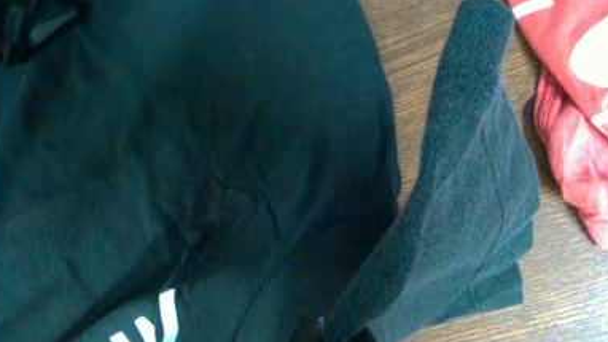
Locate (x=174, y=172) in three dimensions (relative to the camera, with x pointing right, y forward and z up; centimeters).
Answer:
(-9.4, 38.5, -0.1)

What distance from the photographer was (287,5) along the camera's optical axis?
371 mm

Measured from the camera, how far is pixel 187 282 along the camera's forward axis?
0.370m

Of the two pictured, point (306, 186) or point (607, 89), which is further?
point (306, 186)

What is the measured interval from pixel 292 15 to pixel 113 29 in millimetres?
146

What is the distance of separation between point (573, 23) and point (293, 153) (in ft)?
0.643

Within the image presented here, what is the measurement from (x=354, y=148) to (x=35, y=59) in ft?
0.906

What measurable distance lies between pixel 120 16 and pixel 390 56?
216 millimetres

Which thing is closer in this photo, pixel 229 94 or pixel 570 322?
pixel 570 322

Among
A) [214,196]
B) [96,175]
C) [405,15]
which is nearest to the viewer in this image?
[405,15]

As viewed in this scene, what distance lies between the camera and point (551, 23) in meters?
0.307

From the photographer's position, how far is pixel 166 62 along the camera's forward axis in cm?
39.5

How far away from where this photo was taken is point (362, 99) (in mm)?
349

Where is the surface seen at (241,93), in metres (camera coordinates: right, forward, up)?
(-0.045, 0.376, 0.057)

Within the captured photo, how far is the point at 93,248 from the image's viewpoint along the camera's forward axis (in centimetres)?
39.8

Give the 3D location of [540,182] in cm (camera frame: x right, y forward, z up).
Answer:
(14.6, 31.1, -0.7)

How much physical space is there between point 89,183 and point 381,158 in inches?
8.87

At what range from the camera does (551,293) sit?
30.5cm

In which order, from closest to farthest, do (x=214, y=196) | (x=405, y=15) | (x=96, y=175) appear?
(x=405, y=15), (x=214, y=196), (x=96, y=175)

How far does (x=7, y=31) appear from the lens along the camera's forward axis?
1.142 feet

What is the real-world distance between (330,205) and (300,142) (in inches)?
1.93

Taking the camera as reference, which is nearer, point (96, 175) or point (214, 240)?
point (214, 240)

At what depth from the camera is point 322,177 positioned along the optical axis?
35.1 centimetres
